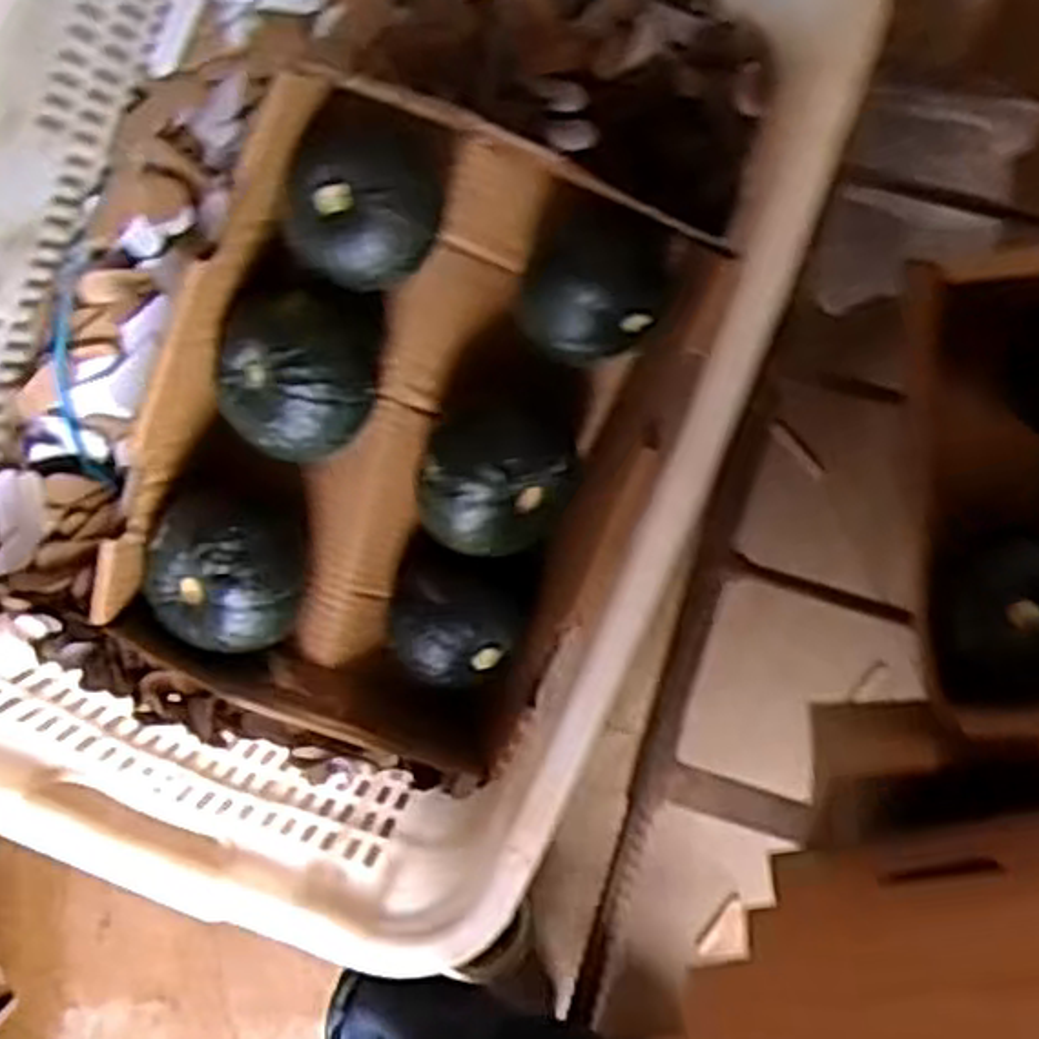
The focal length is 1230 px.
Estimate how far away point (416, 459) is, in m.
0.636
